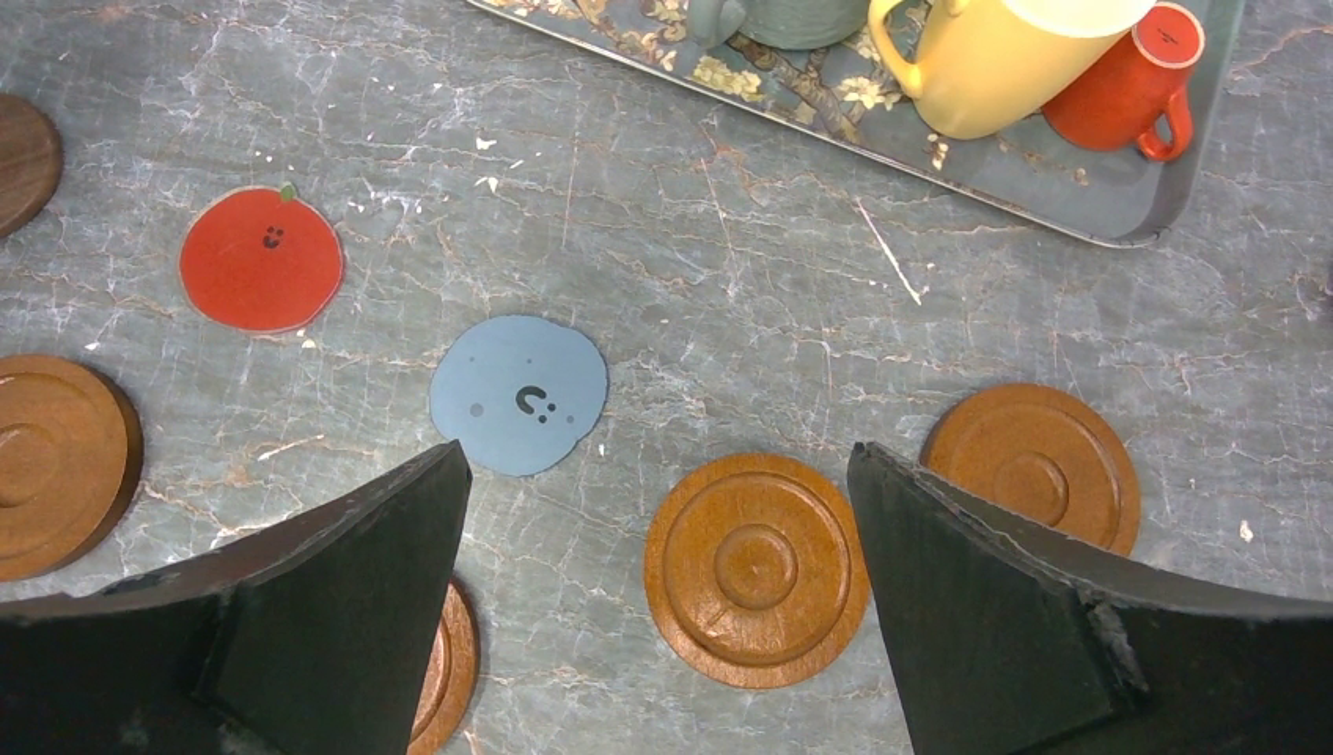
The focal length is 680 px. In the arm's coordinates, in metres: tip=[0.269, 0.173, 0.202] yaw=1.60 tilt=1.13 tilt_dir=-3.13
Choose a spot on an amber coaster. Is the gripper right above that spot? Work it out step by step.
Amber coaster: pixel (756, 585)
Spot straight below the gripper: (647, 506)
Offset right in the image ≈ 0.053 m
Offset up in the image ≈ -0.039 m
Image right, in the arm's axes = (cos(yaw), sin(yaw)) = (cos(1.60), sin(1.60)) = (-0.029, 1.000)
Image up, in the arm's axes = (-sin(yaw), cos(yaw)) = (-1.000, -0.029)
Move = offset right × image right + offset up × image up = 0.053 × (-0.029, 1.000) + (-0.039) × (-1.000, -0.029) = (0.037, 0.054) m
Target = tip + move = (0.269, 0.173) + (0.037, 0.054) = (0.306, 0.227) m
Length of the move = √(0.037² + 0.054²) = 0.065 m
Lined up (within 0.02 m)? 0.065 ≥ 0.02, so no
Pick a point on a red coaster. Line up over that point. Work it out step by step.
Red coaster: pixel (261, 252)
Spot straight below the gripper: (647, 506)
Offset right in the image ≈ -0.205 m
Offset up in the image ≈ 0.133 m
Image right, in the arm's axes = (cos(yaw), sin(yaw)) = (cos(1.60), sin(1.60)) = (-0.029, 1.000)
Image up, in the arm's axes = (-sin(yaw), cos(yaw)) = (-1.000, -0.029)
Move = offset right × image right + offset up × image up = -0.205 × (-0.029, 1.000) + 0.133 × (-1.000, -0.029) = (-0.127, -0.209) m
Target = tip + move = (0.269, 0.173) + (-0.127, -0.209) = (0.142, -0.036) m
Length of the move = √((-0.127)² + (-0.209)²) = 0.245 m
Lined up already (within 0.02 m)? 0.245 ≥ 0.02, so no
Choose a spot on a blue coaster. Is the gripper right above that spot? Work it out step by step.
Blue coaster: pixel (521, 373)
Spot straight below the gripper: (647, 506)
Offset right in the image ≈ -0.065 m
Offset up in the image ≈ 0.067 m
Image right, in the arm's axes = (cos(yaw), sin(yaw)) = (cos(1.60), sin(1.60)) = (-0.029, 1.000)
Image up, in the arm's axes = (-sin(yaw), cos(yaw)) = (-1.000, -0.029)
Move = offset right × image right + offset up × image up = -0.065 × (-0.029, 1.000) + 0.067 × (-1.000, -0.029) = (-0.065, -0.067) m
Target = tip + move = (0.269, 0.173) + (-0.065, -0.067) = (0.204, 0.106) m
Length of the move = √((-0.065)² + (-0.067)²) = 0.093 m
Lined up (within 0.02 m)? 0.093 ≥ 0.02, so no
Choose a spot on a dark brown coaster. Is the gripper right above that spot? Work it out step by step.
Dark brown coaster: pixel (71, 436)
Spot straight below the gripper: (647, 506)
Offset right in the image ≈ -0.282 m
Offset up in the image ≈ 0.033 m
Image right, in the arm's axes = (cos(yaw), sin(yaw)) = (cos(1.60), sin(1.60)) = (-0.029, 1.000)
Image up, in the arm's axes = (-sin(yaw), cos(yaw)) = (-1.000, -0.029)
Move = offset right × image right + offset up × image up = -0.282 × (-0.029, 1.000) + 0.033 × (-1.000, -0.029) = (-0.025, -0.283) m
Target = tip + move = (0.269, 0.173) + (-0.025, -0.283) = (0.244, -0.110) m
Length of the move = √((-0.025)² + (-0.283)²) = 0.284 m
Lined up (within 0.02 m)? 0.284 ≥ 0.02, so no
